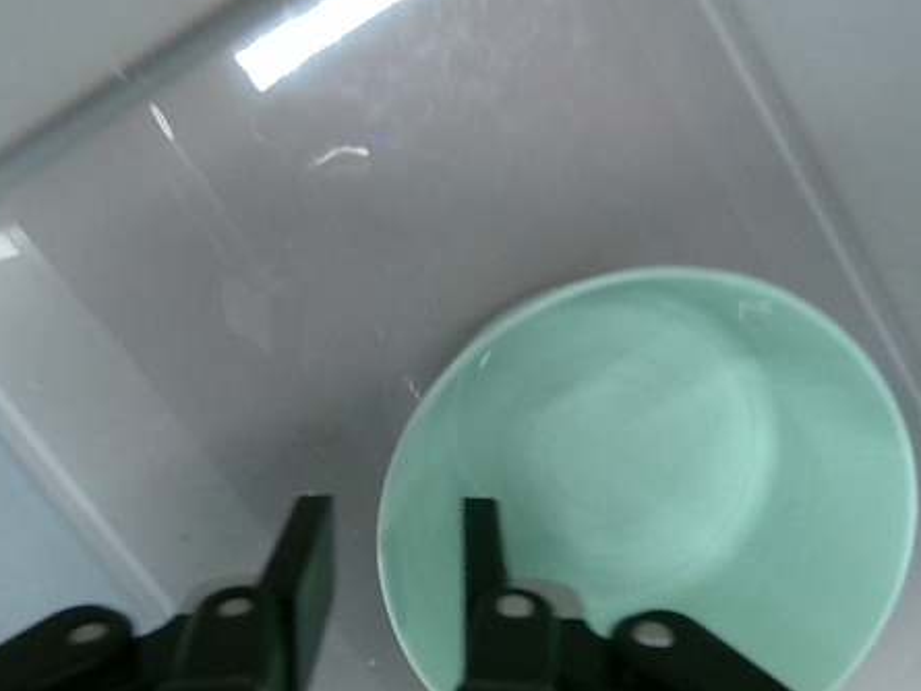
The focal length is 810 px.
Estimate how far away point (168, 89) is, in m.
0.191
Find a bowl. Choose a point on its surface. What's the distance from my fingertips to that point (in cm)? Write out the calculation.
Where the fingertips would meet: pixel (396, 543), depth ~ 16.4 cm
Bowl: pixel (669, 503), depth ~ 21.5 cm
Forward = object depth - fingertip depth = 21.5 - 16.4 = 5.1 cm
Right of the fingertips ~ 7.0 cm
Down from the fingertips ~ 0.9 cm
Total distance = sqrt(forward**2 + right**2 + down**2) = sqrt(5.1**2 + 7.0**2 + 0.9**2) = 8.7 cm
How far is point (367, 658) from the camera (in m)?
0.223
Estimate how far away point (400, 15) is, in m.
0.191
